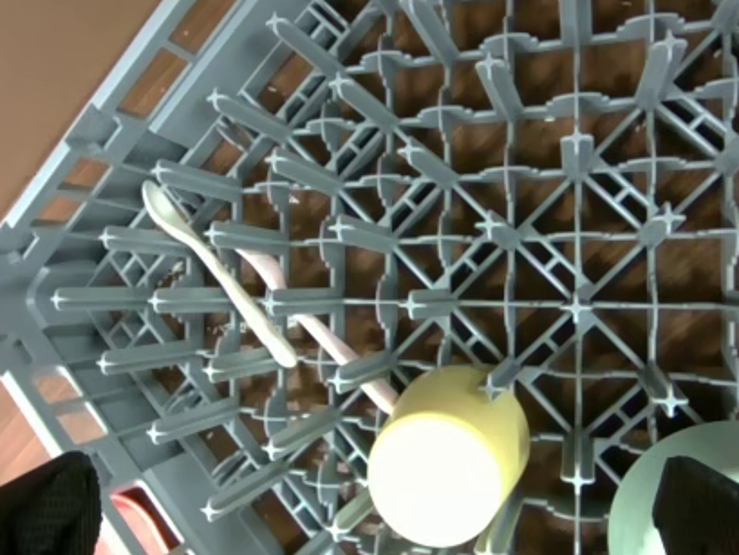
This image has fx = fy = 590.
### I'd like the distance from the camera to the cup @ 447,456. Reply in plain English.
It's 24.5cm away.

### How far away from the viewer does the surface at 551,241 sit? Reply in plain English.
It's roughly 33.1cm from the lens.

### Work out how far the surface at 67,438 is from the camera's viewpoint. Reply in plain English.
35.2cm, roughly.

